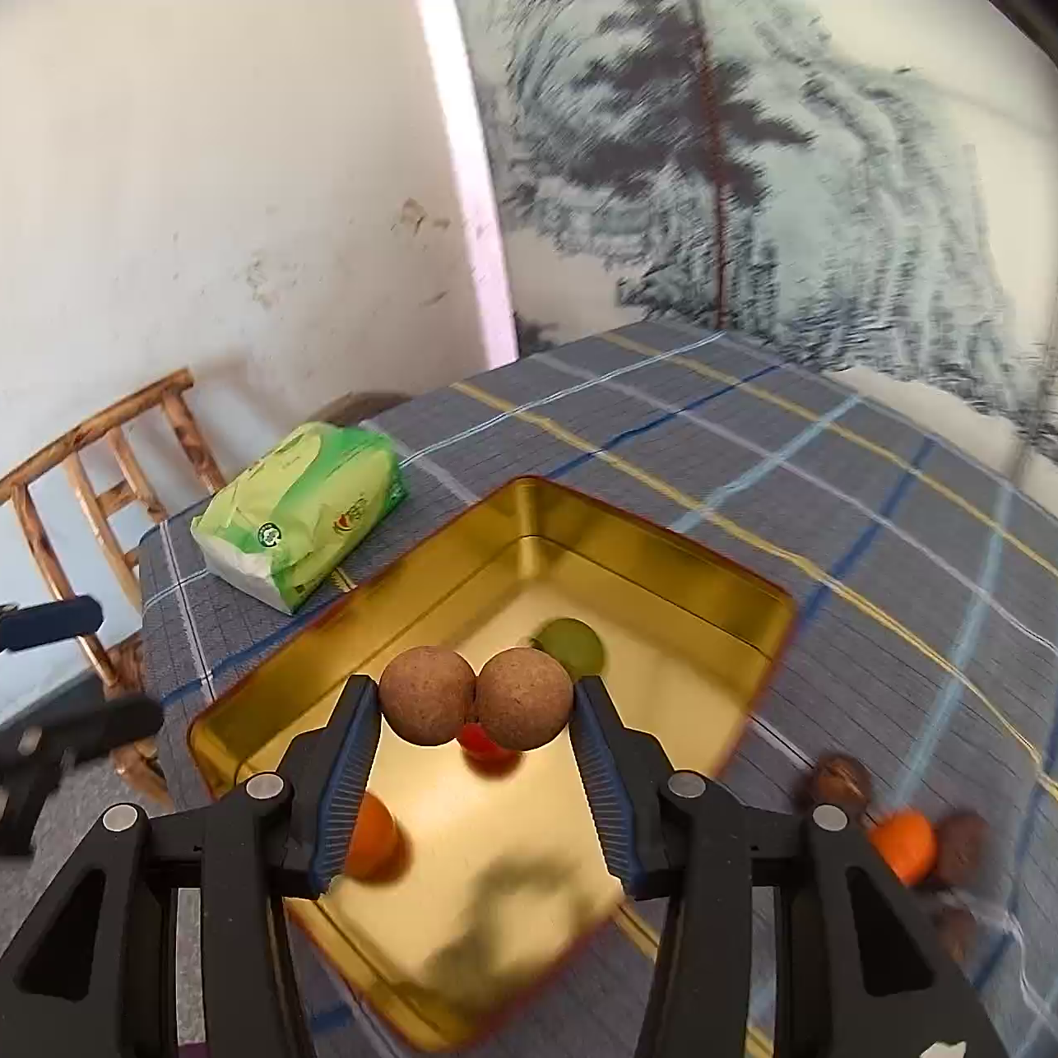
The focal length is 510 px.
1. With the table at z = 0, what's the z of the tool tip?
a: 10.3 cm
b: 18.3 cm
a
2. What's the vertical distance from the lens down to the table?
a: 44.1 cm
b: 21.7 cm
b
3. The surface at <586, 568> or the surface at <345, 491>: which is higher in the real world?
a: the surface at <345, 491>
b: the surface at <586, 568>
a
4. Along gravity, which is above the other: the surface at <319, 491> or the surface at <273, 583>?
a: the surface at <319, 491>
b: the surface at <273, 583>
a
